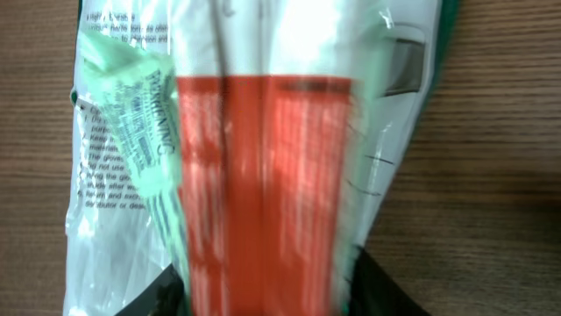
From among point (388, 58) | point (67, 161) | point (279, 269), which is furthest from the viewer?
point (67, 161)

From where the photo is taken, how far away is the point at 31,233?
0.14m

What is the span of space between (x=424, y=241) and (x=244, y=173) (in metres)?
0.08

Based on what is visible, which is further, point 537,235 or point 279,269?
point 537,235

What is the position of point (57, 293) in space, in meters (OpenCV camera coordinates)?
(-0.107, 0.064, 0.135)

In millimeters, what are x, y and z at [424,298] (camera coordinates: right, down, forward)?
(55, 53, 108)

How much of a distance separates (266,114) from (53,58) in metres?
0.13

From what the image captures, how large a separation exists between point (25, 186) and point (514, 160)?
0.21m

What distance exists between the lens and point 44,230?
0.14 metres

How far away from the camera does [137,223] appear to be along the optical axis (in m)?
0.11

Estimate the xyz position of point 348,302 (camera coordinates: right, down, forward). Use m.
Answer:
(0.017, 0.036, 0.071)

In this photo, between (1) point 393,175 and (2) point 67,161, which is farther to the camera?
(2) point 67,161

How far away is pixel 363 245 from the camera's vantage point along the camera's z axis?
0.11 meters

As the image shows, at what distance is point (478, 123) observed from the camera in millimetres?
104

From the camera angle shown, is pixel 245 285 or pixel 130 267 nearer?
pixel 245 285

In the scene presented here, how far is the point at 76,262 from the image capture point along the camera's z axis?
0.11 m

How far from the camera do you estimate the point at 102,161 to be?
10.9 cm

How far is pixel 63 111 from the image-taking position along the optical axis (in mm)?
132

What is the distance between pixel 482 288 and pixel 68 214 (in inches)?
6.29

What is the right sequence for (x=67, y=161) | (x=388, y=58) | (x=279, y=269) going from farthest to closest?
(x=67, y=161)
(x=388, y=58)
(x=279, y=269)

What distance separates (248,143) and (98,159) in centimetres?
7.5

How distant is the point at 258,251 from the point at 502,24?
0.12m

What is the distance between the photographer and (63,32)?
13.2 cm
